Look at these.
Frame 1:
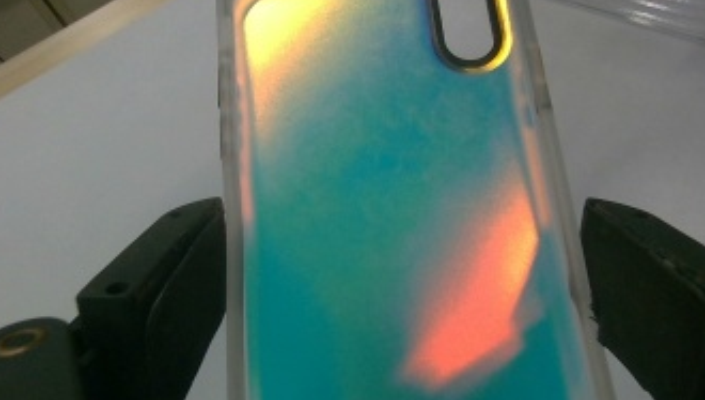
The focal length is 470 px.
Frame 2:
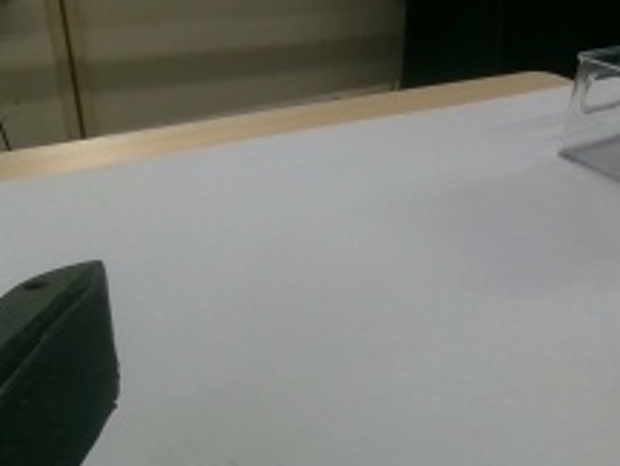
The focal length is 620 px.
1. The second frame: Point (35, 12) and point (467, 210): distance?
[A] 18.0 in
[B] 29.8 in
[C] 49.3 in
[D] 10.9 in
C
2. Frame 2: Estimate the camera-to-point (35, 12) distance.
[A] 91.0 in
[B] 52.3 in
B
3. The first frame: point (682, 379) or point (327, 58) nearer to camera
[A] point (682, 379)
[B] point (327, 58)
A
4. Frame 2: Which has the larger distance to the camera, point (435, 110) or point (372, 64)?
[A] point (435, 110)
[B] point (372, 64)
B
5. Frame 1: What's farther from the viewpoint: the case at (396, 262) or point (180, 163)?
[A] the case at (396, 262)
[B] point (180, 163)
B
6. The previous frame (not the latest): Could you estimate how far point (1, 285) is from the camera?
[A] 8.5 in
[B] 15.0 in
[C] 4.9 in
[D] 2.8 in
A
